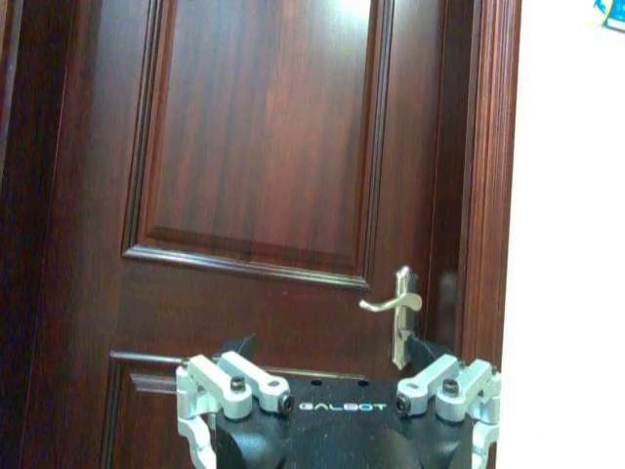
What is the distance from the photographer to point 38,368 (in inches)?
19.22

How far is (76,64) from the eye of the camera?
516 millimetres

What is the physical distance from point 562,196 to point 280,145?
491 millimetres

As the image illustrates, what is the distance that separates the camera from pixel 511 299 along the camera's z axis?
51.4cm

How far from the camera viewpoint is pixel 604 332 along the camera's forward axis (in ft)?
1.74

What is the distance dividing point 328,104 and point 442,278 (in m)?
0.31

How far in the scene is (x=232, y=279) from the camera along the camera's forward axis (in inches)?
21.31

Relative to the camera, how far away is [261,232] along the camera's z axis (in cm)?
55.6

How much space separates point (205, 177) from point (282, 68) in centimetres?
20.2

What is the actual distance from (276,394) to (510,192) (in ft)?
1.66

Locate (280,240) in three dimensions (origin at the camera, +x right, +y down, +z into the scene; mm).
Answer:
(-57, 1, 560)

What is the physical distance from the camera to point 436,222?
1.906ft

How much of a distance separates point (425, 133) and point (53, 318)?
675 mm

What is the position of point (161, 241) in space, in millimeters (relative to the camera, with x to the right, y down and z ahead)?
(-251, 2, 529)

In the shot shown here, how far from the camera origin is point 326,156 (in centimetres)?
58.1

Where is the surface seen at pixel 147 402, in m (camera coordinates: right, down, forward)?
(-0.266, 0.196, 0.513)

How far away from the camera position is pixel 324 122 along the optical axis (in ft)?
1.91

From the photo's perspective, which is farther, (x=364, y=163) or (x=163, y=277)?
(x=364, y=163)

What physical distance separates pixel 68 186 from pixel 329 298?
0.45 meters

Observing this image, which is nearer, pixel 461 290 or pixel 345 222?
pixel 461 290
